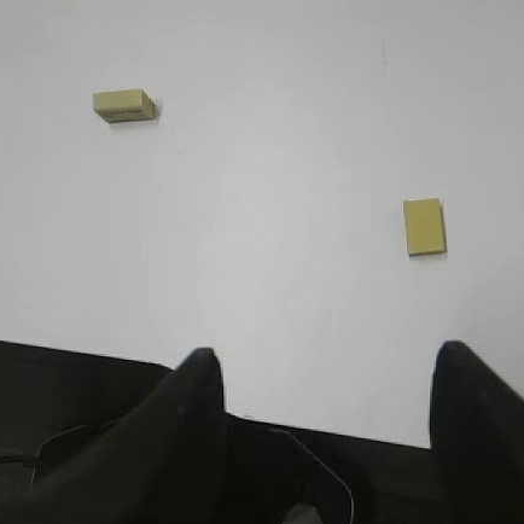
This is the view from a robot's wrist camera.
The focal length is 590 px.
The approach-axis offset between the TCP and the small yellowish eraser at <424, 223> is 8.7 inches.
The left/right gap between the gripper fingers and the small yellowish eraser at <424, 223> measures 2.3 inches to the right.
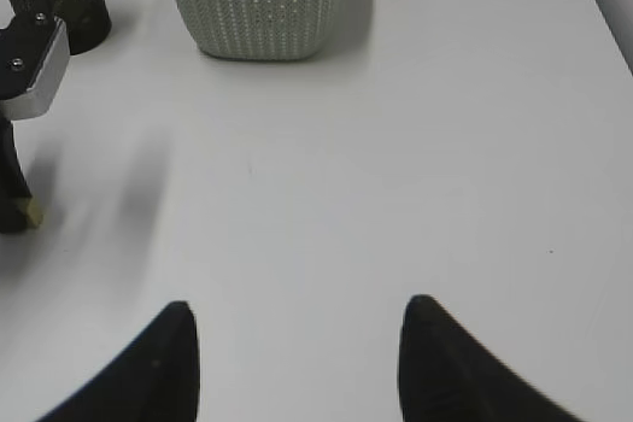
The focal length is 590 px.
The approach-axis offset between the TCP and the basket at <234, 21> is 16.2 inches.
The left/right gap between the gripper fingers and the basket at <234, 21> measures 1.9 inches to the left.
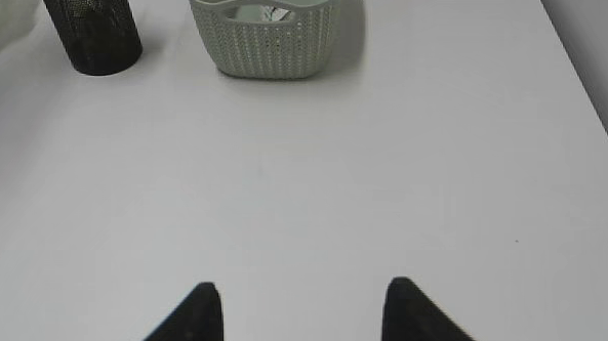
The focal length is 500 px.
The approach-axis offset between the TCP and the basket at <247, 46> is 16.3 inches.
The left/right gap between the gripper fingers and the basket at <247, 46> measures 1.9 inches to the left.
